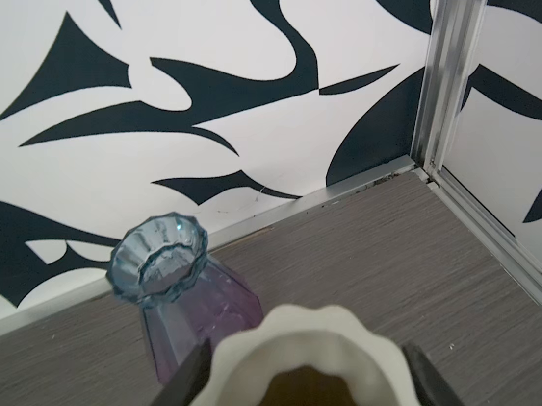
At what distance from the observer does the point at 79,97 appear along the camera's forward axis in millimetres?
294

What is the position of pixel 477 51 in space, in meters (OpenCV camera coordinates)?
(0.234, -0.160, 0.334)

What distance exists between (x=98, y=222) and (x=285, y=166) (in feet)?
0.692

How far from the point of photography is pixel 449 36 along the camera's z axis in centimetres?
33.0

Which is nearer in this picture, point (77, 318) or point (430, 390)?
point (430, 390)

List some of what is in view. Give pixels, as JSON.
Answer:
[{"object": "white vase", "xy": [304, 332]}]

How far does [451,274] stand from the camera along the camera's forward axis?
0.323m

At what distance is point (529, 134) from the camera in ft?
1.031

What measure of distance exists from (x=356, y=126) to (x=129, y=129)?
256 millimetres

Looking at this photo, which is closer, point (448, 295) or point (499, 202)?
point (448, 295)

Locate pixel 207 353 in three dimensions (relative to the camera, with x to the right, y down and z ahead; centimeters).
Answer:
(-1.6, 3.7, 9.6)

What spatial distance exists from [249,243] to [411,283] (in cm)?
18.3

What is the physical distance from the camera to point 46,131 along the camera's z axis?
30.5 cm

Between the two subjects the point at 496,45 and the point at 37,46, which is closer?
the point at 37,46

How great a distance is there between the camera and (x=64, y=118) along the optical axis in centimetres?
30.2

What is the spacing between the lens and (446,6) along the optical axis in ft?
1.048

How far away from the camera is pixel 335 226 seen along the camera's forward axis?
390mm

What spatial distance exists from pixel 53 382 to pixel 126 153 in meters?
0.207
